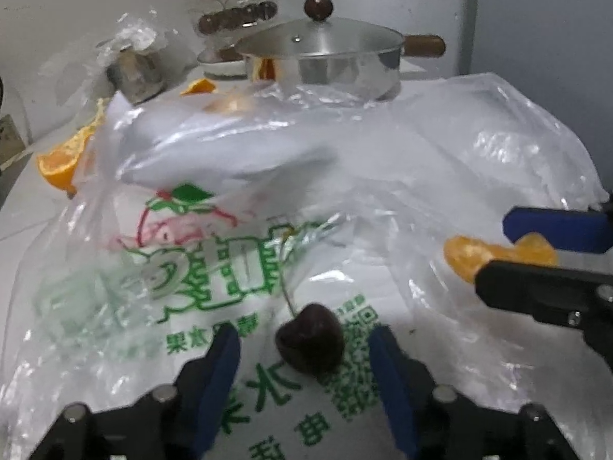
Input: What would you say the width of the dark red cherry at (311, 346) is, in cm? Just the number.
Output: 2.7
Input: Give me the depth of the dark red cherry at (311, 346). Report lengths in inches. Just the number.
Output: 4.7
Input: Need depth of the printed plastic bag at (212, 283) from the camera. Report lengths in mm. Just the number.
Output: 164
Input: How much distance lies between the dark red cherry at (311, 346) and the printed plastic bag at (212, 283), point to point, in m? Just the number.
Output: 0.071
